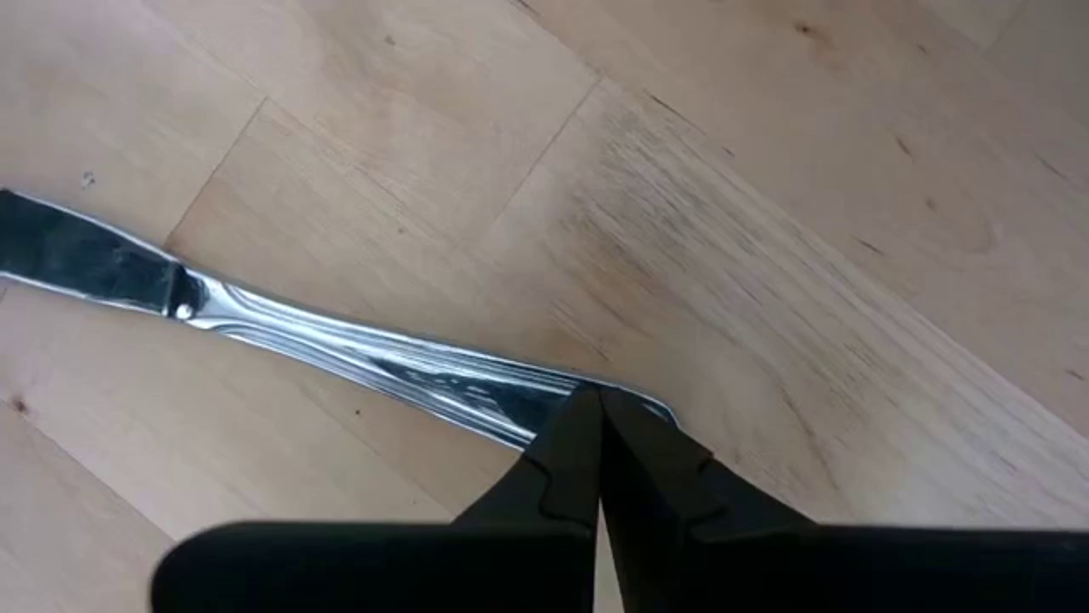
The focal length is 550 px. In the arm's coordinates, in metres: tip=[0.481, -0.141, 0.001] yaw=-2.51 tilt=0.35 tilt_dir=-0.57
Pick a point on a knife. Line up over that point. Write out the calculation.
Knife: pixel (74, 256)
Where the gripper would land: (599, 399)
Error right in the picture ≈ -0.113 m
Error up in the picture ≈ 0.029 m
Picture right, in the arm's axes = (cos(yaw), sin(yaw)) = (cos(-2.51), sin(-2.51)) = (-0.807, -0.590)
Picture up, in the arm's axes = (-sin(yaw), cos(yaw)) = (0.590, -0.807)
Move = error right · picture right + error up · picture up = -0.113 · (-0.807, -0.590) + 0.029 · (0.590, -0.807) = (0.108, 0.043) m
Target = tip + move = (0.481, -0.141) + (0.108, 0.043) = (0.589, -0.098) m
Length of the move = √(0.108² + 0.043²) = 0.116 m
Already lined up (within 0.02 m)? 0.116 ≥ 0.02, so no
